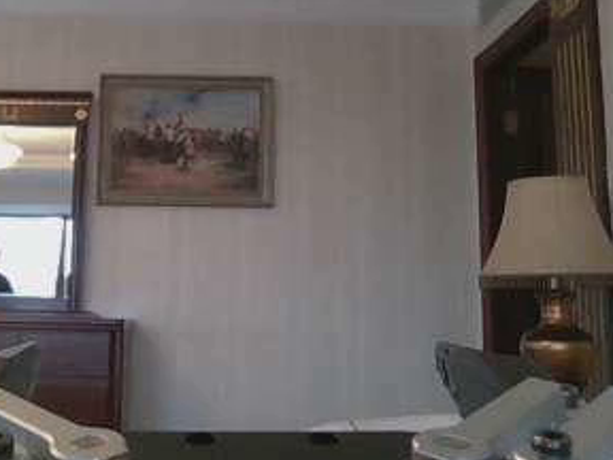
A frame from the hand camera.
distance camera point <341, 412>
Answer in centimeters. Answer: 369.7 cm
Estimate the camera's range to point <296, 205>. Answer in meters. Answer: 3.807 m
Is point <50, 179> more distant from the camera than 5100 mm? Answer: No
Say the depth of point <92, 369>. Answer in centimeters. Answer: 315.5 cm
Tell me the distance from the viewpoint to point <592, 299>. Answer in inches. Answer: 107.5 in
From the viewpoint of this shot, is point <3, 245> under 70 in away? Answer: No
